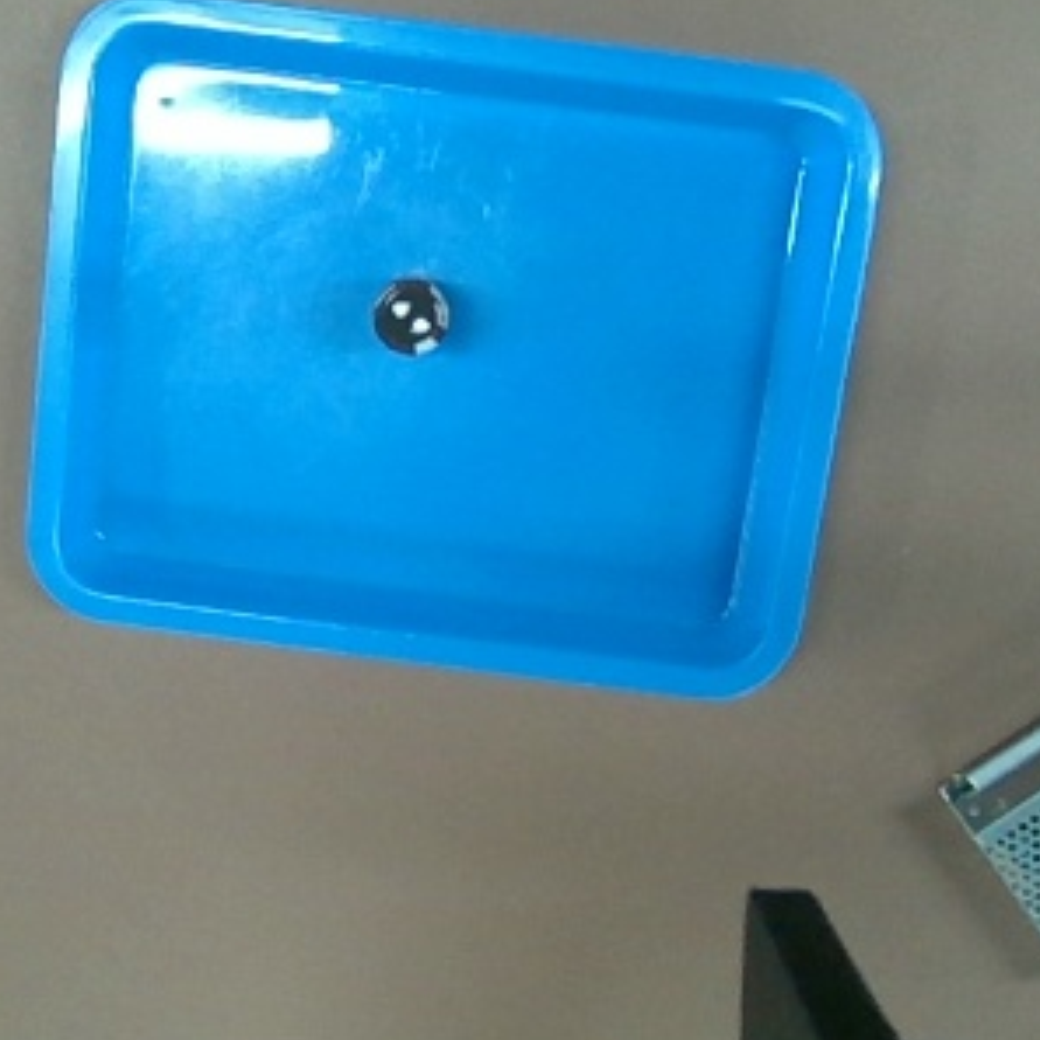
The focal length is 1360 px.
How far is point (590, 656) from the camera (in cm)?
58.4
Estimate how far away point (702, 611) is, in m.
0.60
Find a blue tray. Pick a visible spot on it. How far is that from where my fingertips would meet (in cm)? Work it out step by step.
Where the fingertips would meet: pixel (342, 962), depth ≈ 16.4 cm
Blue tray: pixel (138, 520), depth ≈ 60.2 cm
Ahead = object depth − fingertip depth = 60.2 − 16.4 = 43.8 cm
Right of the fingertips ≈ -11.8 cm
Down from the fingertips ≈ -3.1 cm
Distance = √(ahead² + right² + down²) = √(43.8² + (-11.8)² + (-3.1)²) = 45.5 cm
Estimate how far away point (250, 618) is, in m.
0.58
